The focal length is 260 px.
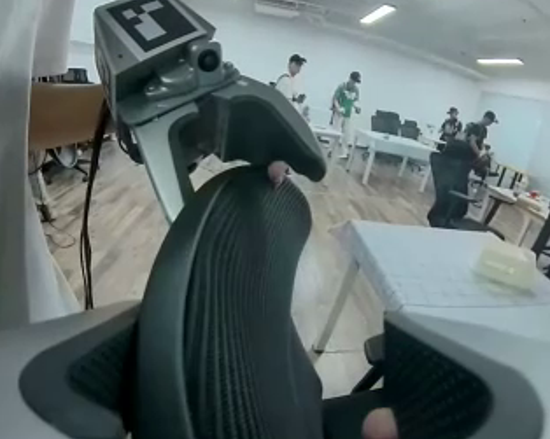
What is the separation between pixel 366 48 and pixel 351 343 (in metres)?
5.459

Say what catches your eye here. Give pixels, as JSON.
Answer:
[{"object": "mesh backrest", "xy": [226, 315]}]

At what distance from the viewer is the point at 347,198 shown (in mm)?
3187

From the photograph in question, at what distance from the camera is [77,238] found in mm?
1628

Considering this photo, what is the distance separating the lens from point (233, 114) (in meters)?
0.216

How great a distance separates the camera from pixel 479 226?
1.915 m

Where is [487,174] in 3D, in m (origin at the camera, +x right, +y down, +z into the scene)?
(4.281, -0.777, 4.478)

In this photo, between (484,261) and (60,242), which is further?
(60,242)

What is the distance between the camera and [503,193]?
6.074 feet

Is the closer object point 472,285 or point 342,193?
point 472,285

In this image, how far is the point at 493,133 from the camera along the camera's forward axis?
190.56 inches

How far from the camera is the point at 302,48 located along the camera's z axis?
4.610m

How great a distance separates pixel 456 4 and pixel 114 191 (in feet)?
19.560

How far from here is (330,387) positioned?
114.2 centimetres

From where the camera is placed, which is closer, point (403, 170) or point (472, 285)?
point (472, 285)

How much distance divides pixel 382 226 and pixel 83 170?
2.870m

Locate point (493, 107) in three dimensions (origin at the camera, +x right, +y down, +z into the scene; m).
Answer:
(5.036, -2.378, 4.742)

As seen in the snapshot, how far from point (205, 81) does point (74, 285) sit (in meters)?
1.620
